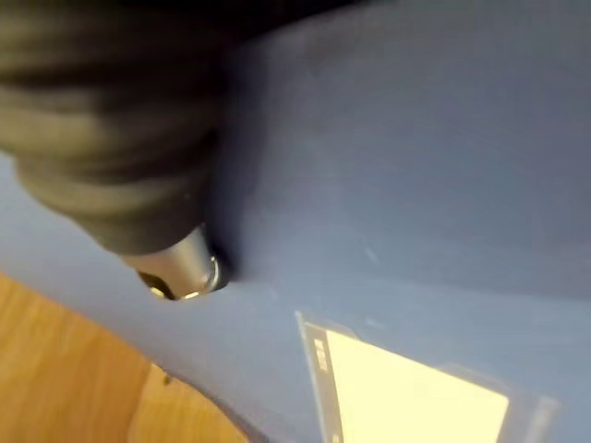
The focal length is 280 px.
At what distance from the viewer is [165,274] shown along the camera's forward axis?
0.260 ft

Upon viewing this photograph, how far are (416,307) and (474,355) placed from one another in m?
0.019

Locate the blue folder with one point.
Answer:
(416, 148)

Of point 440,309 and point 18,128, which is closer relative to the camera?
point 18,128

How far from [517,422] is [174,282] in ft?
0.349

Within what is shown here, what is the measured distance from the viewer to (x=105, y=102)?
1.64 inches

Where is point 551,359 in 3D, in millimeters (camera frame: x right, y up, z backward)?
(58, -28, -61)

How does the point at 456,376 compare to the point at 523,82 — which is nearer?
the point at 523,82

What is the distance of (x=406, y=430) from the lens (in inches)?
4.71

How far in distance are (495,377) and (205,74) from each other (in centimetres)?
9.5

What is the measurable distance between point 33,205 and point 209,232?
8.2 centimetres

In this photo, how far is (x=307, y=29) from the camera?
3.5 cm

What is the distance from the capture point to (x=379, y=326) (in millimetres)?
82

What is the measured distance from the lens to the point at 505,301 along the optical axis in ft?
0.186

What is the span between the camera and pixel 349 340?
91 millimetres

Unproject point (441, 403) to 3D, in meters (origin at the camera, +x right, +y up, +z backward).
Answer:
(0.052, -0.058, -0.095)

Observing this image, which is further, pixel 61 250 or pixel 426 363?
pixel 61 250

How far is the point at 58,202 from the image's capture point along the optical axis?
5.7 cm
